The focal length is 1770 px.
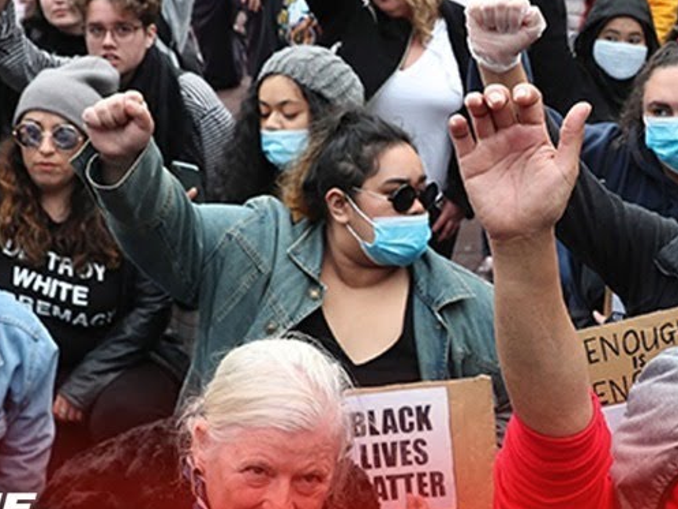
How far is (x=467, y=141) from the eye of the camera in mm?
2271

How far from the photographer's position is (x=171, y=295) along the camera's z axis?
4379 millimetres

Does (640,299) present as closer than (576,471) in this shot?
No

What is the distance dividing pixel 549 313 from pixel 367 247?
65.4 inches

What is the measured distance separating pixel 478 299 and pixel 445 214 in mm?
1725

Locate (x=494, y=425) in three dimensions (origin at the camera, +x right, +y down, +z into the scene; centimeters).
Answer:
(32, 35, 368)

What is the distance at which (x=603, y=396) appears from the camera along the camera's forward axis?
3.79m

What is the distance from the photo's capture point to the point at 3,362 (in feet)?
13.6

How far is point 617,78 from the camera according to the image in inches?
224

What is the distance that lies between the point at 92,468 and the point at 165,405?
1229 millimetres

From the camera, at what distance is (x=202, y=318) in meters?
4.01

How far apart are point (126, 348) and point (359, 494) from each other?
4.97ft

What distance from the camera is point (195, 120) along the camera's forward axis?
5.63 m

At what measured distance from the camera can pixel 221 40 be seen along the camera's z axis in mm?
9267

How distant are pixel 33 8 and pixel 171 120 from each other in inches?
42.0

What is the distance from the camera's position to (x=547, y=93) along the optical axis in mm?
5449

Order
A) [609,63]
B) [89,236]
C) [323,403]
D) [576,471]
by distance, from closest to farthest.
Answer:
[576,471]
[323,403]
[89,236]
[609,63]

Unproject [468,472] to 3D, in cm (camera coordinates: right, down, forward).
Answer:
(27, 45, 365)

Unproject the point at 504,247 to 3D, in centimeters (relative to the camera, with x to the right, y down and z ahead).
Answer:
(21, -1, 226)

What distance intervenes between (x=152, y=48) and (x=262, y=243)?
1.88 meters

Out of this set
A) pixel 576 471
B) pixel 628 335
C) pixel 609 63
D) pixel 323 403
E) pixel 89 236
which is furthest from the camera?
pixel 609 63

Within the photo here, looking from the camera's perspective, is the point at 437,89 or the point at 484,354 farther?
the point at 437,89
